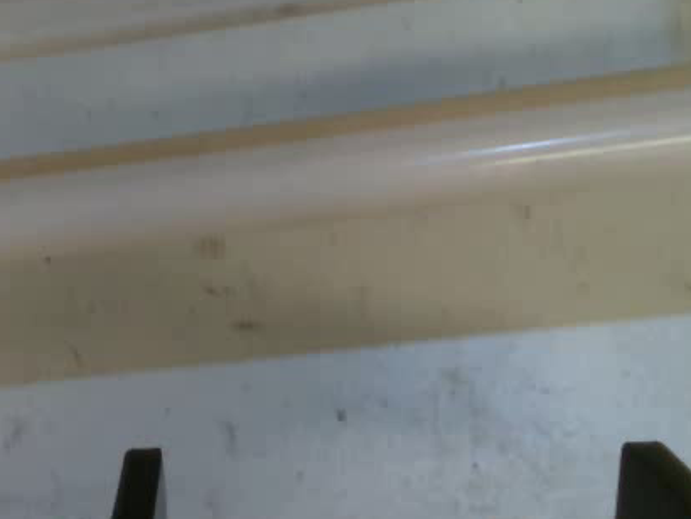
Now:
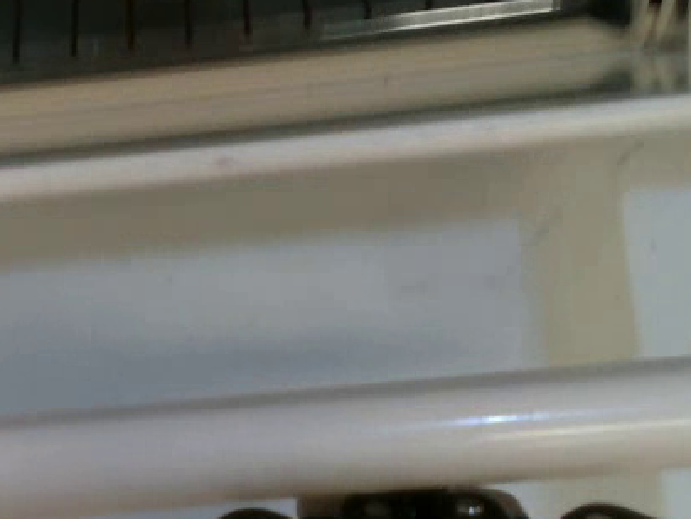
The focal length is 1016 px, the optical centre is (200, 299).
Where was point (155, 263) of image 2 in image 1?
out of view
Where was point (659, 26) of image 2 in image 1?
out of view
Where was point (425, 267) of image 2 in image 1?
out of view
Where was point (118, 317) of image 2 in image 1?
out of view
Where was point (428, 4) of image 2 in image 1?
out of view
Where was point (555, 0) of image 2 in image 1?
out of view
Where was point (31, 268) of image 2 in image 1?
out of view
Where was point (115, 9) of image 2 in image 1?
out of view
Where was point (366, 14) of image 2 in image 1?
out of view
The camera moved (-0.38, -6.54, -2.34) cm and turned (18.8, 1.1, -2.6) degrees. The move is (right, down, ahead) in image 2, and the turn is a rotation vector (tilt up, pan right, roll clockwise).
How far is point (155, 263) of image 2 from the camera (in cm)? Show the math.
Match in image 1: out of view, so can't triangulate
Depth by eye: about 40.9 cm
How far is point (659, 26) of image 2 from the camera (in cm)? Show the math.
Match in image 1: out of view, so can't triangulate
Depth by eye: about 39.0 cm
